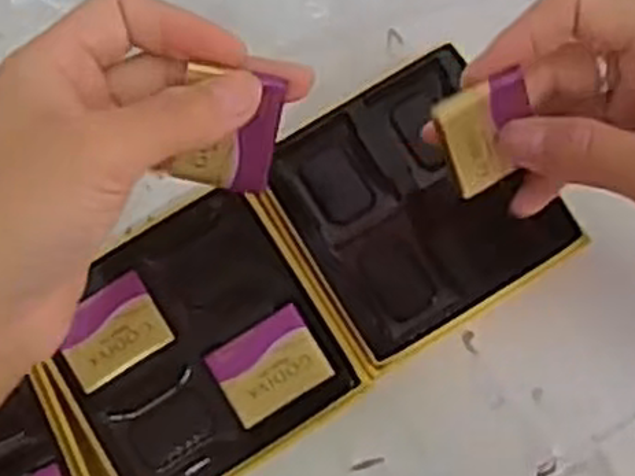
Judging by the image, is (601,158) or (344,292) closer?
(601,158)

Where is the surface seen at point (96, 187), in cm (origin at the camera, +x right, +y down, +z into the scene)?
(-5.8, -1.3, 25.3)

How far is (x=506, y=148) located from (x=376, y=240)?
7.5cm

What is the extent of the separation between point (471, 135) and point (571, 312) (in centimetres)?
10.7

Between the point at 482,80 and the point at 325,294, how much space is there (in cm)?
10.1

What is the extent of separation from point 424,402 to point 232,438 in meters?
0.08

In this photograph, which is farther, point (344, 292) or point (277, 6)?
point (277, 6)

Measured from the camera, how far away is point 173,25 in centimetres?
29.3

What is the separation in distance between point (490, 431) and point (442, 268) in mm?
67

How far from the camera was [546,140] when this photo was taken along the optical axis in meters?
0.30

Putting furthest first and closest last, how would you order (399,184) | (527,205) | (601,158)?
1. (399,184)
2. (527,205)
3. (601,158)

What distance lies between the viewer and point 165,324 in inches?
13.97

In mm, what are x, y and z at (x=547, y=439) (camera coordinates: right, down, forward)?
(89, 78, 373)

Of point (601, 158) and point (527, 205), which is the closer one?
point (601, 158)

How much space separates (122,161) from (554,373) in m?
0.20

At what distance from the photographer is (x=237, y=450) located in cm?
35.2

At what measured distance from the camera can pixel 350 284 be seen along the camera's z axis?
1.187 feet

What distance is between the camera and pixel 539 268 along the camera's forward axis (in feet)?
1.18

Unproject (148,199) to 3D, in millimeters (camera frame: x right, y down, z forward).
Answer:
(-70, -16, 397)

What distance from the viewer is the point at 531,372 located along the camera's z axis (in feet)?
1.24

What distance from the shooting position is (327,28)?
0.41m

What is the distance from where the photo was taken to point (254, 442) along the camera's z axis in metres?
0.35

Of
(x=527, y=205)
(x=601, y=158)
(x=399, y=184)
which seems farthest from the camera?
(x=399, y=184)
